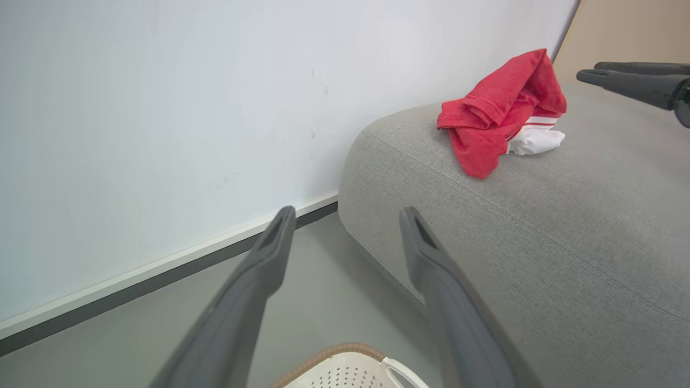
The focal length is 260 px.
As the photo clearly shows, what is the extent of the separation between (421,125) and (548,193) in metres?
0.215

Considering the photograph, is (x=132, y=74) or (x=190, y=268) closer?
(x=132, y=74)

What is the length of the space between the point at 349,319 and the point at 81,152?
1.678 feet

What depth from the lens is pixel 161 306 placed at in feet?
1.590

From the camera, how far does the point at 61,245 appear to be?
372 millimetres

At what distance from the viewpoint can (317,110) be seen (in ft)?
1.780

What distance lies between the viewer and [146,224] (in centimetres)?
44.2

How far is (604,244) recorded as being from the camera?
0.905ft

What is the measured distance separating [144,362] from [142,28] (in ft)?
1.653

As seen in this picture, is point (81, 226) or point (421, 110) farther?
point (421, 110)

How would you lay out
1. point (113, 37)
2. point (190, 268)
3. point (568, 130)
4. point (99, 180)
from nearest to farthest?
point (113, 37)
point (99, 180)
point (568, 130)
point (190, 268)

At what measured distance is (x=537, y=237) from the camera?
30.1 cm

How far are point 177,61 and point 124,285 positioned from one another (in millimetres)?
401

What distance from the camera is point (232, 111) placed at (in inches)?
17.21

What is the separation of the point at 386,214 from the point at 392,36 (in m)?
0.405

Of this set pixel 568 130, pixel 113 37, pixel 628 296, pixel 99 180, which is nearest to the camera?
pixel 628 296

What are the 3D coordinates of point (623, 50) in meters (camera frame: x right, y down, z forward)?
(1.063, -0.596, 0.918)

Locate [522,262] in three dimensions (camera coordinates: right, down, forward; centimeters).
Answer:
(21.0, 6.8, 30.6)

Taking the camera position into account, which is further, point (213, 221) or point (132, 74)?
point (213, 221)

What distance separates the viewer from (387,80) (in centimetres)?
62.0

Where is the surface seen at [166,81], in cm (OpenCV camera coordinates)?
(-25.7, -17.7, 35.7)

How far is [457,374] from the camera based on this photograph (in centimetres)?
6.3

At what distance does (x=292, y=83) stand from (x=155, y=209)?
0.331m
